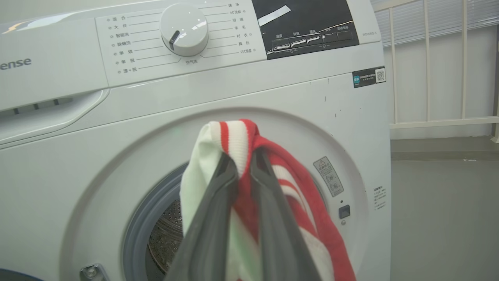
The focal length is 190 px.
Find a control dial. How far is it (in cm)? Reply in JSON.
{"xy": [184, 29], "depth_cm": 21.6}
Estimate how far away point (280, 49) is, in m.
0.263
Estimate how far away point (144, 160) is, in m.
0.257
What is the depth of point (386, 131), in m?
0.325
